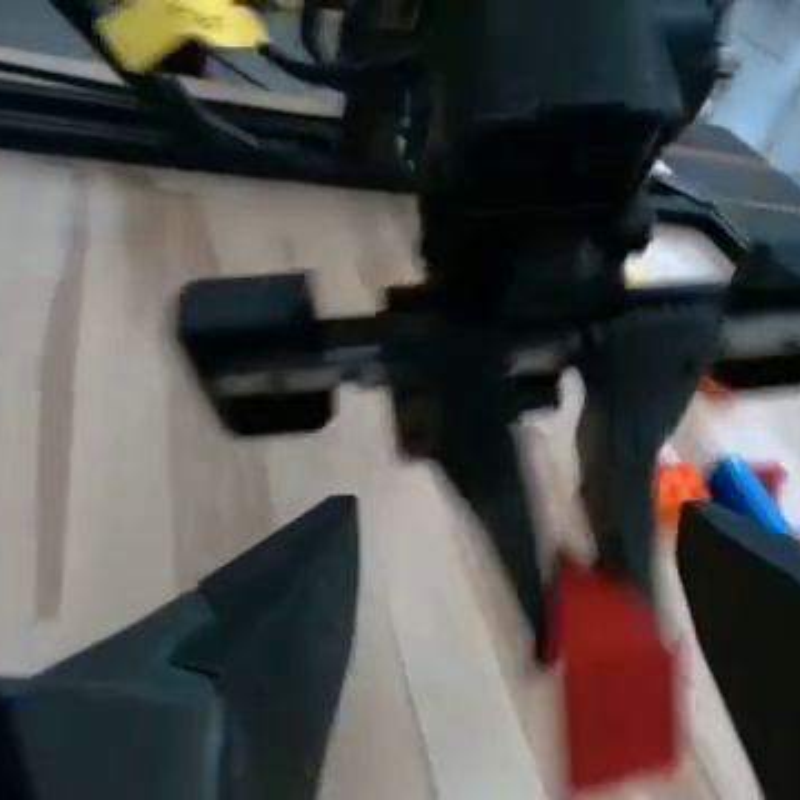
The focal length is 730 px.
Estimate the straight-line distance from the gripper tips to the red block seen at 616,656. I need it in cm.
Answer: 5.8 cm
